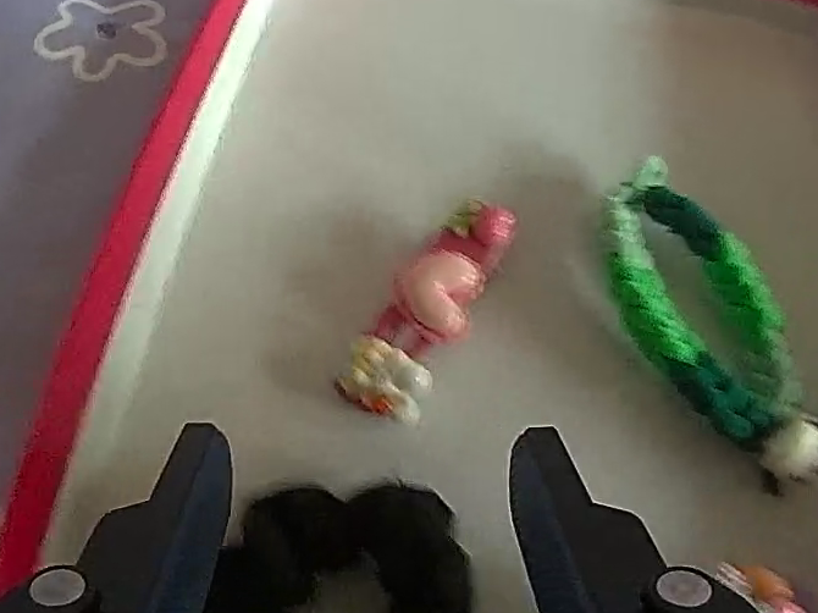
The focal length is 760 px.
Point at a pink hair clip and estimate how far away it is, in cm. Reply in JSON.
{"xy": [448, 275], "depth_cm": 17.3}
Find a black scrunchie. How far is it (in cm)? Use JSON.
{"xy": [298, 534], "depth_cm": 13.7}
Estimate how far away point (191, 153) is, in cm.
19.4
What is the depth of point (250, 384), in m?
0.169
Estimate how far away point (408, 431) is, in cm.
16.3
